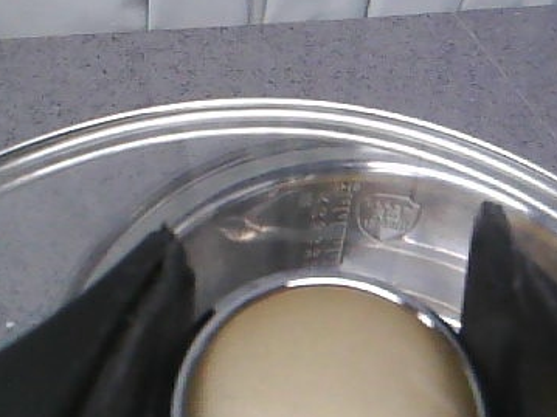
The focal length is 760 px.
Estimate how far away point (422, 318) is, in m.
0.106
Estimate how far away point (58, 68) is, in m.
0.560
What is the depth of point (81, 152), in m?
0.186
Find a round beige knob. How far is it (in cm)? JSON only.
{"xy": [320, 386], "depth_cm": 9.7}
